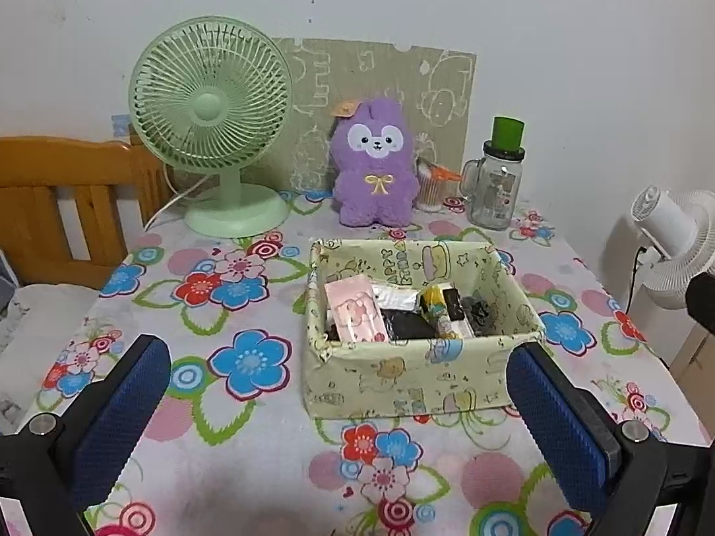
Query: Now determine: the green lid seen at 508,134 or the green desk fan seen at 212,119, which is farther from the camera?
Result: the green lid
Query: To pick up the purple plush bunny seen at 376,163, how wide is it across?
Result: about 12.8 centimetres
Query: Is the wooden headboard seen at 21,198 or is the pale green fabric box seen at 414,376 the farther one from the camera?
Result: the wooden headboard
